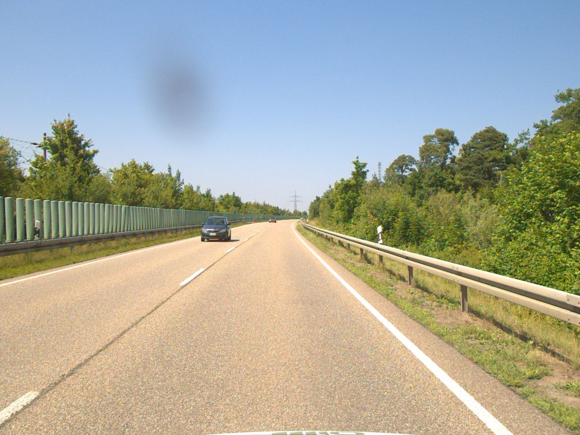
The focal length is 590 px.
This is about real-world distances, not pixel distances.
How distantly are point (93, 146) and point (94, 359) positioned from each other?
31.0 meters

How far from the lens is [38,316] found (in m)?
8.85

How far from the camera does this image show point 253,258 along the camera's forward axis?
21.4m

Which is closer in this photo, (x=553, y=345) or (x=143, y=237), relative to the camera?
(x=553, y=345)

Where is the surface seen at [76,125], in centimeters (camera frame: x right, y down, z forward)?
(-1291, -530, 3533)

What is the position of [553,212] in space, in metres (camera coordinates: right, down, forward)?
(6.34, -0.12, 14.15)

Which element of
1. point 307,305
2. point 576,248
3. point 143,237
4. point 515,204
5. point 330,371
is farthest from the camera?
point 143,237

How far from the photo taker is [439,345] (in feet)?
23.9

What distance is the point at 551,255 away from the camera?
12574 mm

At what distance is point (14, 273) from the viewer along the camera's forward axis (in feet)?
47.5

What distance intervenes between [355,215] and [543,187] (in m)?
34.1

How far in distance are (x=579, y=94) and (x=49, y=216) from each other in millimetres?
50533

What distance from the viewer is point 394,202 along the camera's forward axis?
37.5 meters

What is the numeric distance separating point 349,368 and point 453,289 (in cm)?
938

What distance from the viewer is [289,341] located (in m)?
7.33

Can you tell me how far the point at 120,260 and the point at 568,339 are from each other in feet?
48.8

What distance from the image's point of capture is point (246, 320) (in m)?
8.71

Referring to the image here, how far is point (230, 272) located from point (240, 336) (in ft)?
27.7

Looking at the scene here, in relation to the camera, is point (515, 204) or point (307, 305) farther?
point (515, 204)

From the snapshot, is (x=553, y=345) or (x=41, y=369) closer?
(x=41, y=369)

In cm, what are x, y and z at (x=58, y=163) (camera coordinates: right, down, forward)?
(-1345, -297, 3403)

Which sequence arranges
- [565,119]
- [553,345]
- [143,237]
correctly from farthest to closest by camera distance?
[565,119]
[143,237]
[553,345]

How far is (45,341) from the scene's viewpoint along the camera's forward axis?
23.5ft
